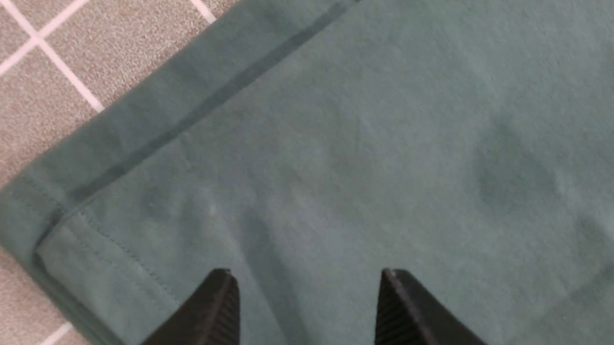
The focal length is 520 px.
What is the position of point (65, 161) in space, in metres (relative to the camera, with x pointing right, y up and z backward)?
(-0.080, 0.004, -0.174)

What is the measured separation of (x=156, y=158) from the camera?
0.176 meters

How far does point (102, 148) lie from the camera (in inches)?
6.87

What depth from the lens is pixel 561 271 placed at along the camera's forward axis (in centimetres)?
18.6

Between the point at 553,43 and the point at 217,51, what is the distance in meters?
0.110

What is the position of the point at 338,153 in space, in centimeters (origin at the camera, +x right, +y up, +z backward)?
(1.0, 0.6, -17.5)

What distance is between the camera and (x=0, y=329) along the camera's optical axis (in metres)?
0.178

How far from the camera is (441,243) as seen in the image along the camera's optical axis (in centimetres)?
18.1

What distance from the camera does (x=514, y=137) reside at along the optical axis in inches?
6.98

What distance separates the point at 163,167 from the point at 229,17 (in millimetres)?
55

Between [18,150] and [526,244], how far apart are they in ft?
0.575

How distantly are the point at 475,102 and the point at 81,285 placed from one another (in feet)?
0.480

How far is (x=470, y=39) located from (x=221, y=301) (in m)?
0.124

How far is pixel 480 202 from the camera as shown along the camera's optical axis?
17.9 centimetres

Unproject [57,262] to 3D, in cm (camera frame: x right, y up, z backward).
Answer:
(-8.4, -3.1, -17.6)

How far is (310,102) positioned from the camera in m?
0.171

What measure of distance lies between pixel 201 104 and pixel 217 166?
0.071ft

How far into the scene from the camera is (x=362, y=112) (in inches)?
6.72
